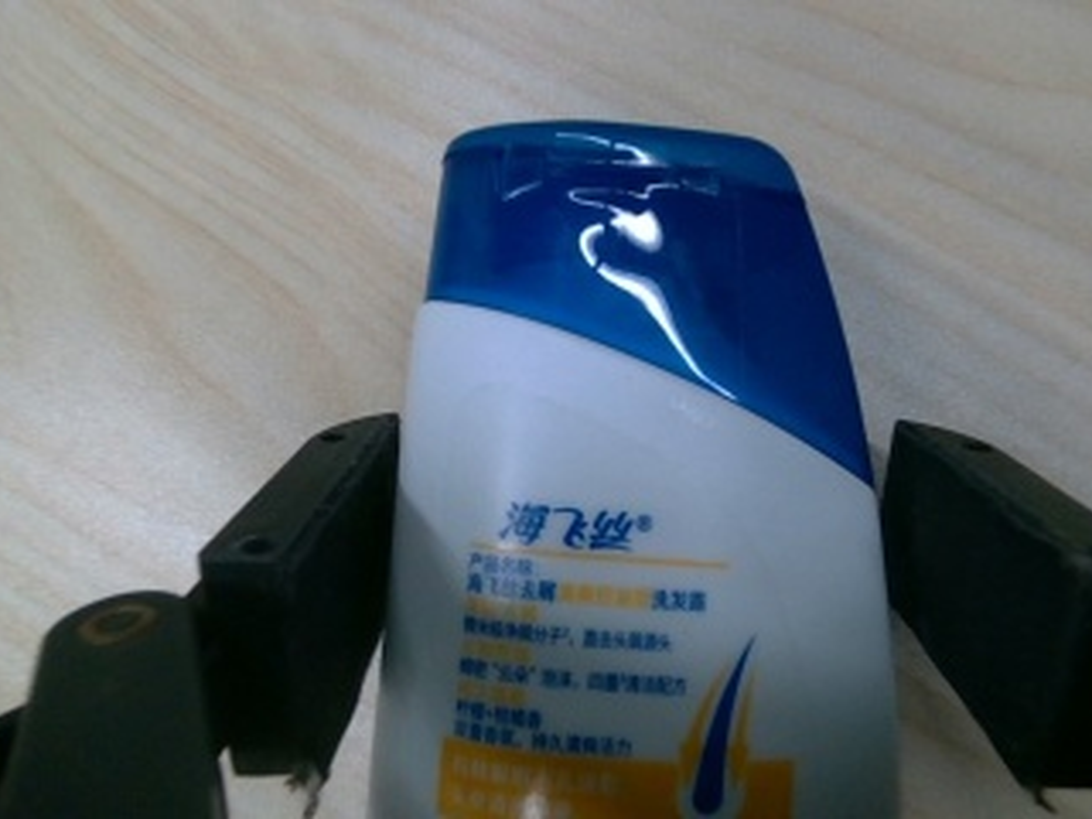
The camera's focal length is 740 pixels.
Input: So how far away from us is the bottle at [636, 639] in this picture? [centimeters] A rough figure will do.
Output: 8 centimeters.
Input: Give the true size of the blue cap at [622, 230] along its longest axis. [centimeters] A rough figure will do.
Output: 4 centimeters.
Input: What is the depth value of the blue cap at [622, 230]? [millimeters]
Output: 68 millimeters.
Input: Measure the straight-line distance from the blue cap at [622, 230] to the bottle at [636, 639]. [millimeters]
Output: 41 millimeters.
